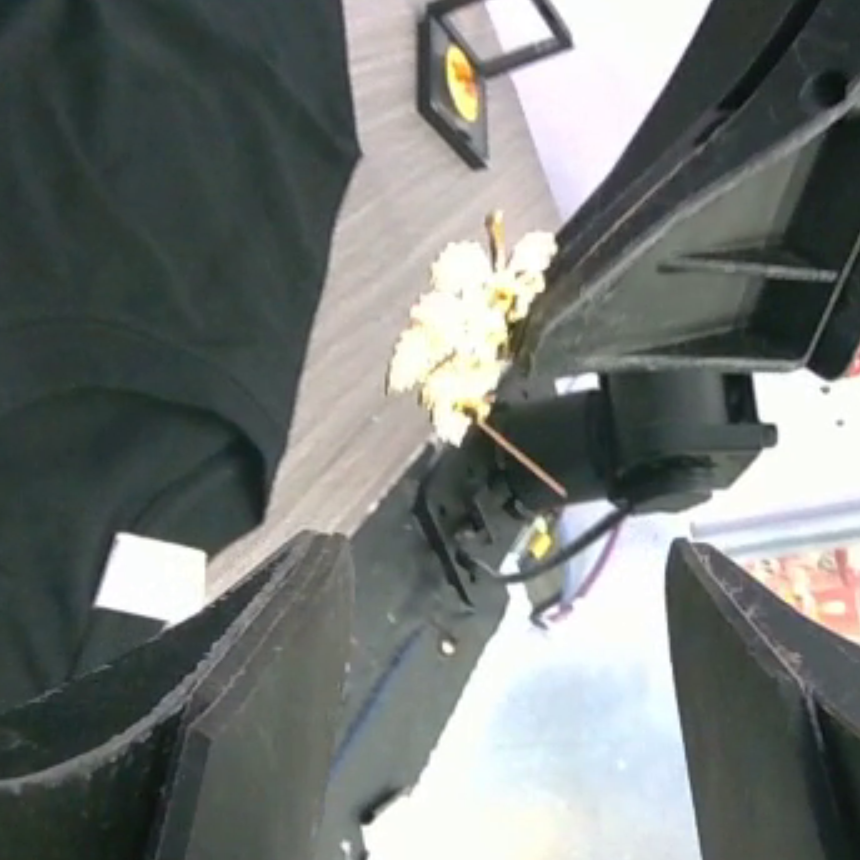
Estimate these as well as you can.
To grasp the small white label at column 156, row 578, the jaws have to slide left.
